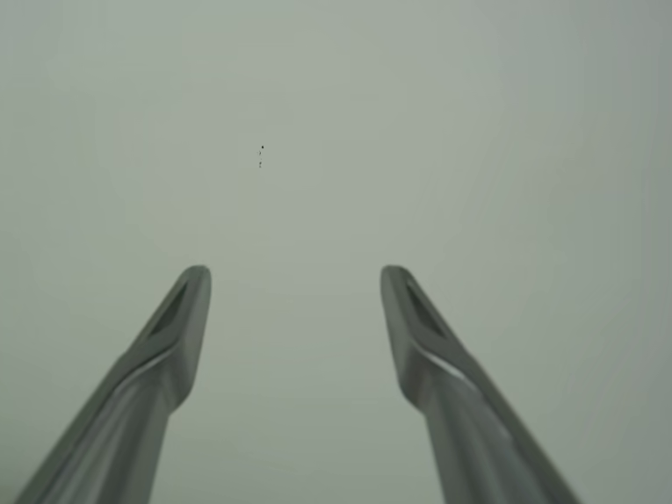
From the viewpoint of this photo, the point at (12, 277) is 73.9 cm away.
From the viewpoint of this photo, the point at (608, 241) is 55.2 cm away.
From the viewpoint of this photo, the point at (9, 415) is 71.3 cm away.
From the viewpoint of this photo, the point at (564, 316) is 55.4 cm away.
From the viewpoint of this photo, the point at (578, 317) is 55.0 cm away.
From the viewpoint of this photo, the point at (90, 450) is 6.0 cm away.
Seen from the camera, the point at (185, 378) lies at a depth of 8.4 cm.
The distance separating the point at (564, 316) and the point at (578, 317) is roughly 1.6 cm.
